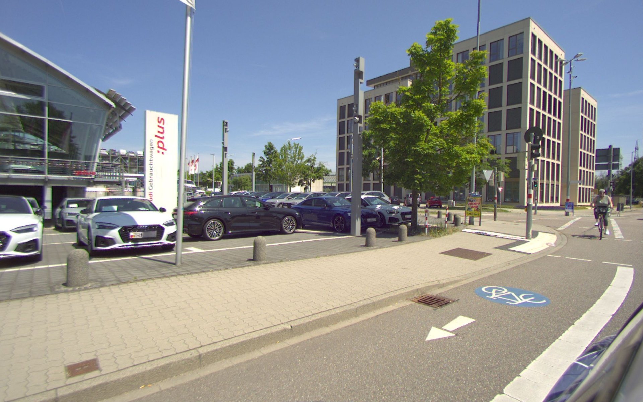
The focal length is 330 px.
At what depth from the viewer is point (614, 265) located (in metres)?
7.08

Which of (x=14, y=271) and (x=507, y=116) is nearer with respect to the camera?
(x=14, y=271)

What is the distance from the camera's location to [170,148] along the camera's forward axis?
41.6ft

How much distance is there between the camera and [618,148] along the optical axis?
29.7 m

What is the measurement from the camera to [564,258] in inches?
302

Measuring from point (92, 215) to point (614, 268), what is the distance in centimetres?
1161

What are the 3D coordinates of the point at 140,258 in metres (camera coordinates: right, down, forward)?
(-3.68, 1.22, 6.92)

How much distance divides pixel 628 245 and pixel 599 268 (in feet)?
16.3

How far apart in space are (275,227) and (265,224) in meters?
0.43

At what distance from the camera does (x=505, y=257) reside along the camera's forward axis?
25.4 ft

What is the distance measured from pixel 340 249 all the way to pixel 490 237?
5815mm

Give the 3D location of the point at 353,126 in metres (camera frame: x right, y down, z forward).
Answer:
(1.25, -2.34, 11.47)

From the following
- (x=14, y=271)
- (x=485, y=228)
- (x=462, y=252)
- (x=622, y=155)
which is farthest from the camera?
(x=622, y=155)

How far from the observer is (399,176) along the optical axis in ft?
38.8

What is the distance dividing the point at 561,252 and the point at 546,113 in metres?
55.3

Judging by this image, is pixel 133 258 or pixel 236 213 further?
pixel 236 213

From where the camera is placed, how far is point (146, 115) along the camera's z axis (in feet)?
39.7

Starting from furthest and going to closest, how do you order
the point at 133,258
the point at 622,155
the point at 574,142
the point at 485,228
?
the point at 574,142 > the point at 622,155 > the point at 485,228 > the point at 133,258

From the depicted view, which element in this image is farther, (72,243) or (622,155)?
(622,155)

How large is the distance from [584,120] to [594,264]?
79.2 metres

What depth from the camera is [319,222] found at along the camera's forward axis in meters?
13.7

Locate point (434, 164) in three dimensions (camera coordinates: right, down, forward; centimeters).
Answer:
(456, -121, 1290)

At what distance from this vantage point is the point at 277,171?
36.0m
